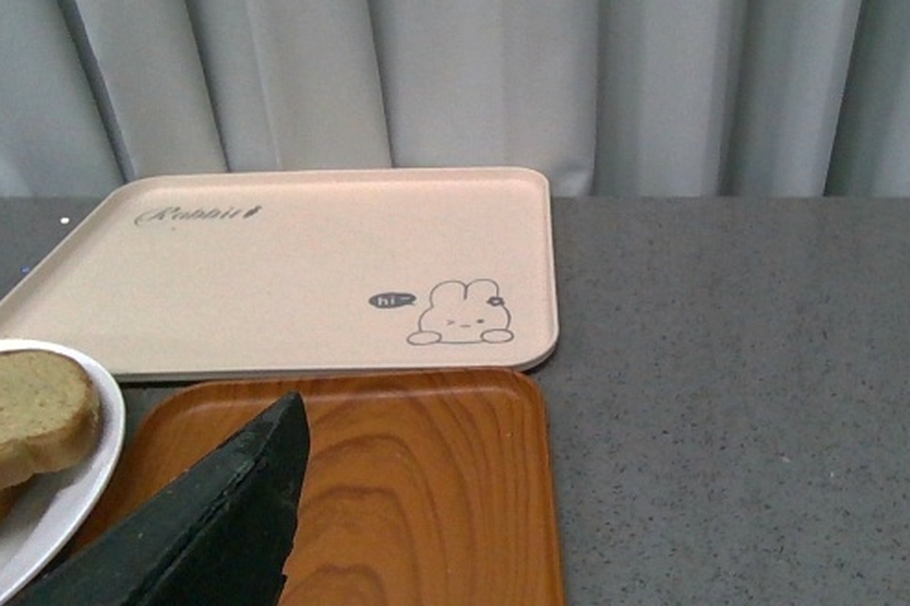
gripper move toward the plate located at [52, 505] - left: 23.7 centimeters; down: 20.8 centimeters; forward: 15.9 centimeters
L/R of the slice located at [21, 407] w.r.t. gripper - left
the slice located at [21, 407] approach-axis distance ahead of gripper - 18.5 centimeters
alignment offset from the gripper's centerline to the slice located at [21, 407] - left: 25.5 centimeters; down: 17.2 centimeters
